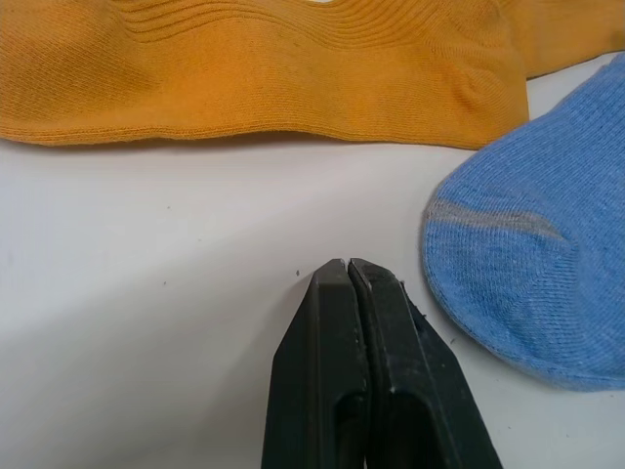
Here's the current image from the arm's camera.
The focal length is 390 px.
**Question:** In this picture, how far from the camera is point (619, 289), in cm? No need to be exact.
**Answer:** 11 centimeters

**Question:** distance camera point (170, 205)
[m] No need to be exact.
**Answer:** 0.11 meters

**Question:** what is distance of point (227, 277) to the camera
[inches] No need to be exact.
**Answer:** 4 inches

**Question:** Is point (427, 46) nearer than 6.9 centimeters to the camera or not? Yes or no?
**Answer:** No

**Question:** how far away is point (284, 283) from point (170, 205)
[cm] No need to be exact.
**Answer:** 4 centimeters

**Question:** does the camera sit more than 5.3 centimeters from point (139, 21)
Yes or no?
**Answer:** Yes

